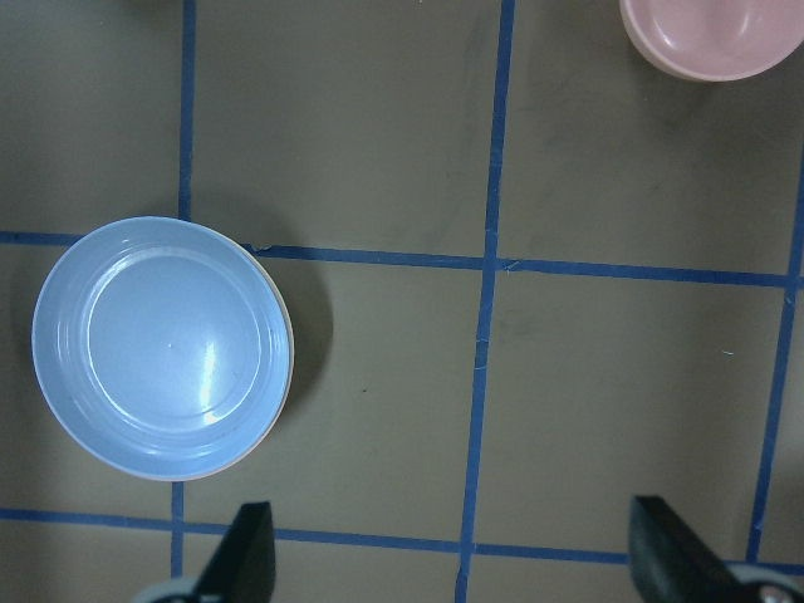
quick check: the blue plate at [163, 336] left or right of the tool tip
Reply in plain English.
left
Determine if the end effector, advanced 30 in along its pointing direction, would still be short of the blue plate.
no
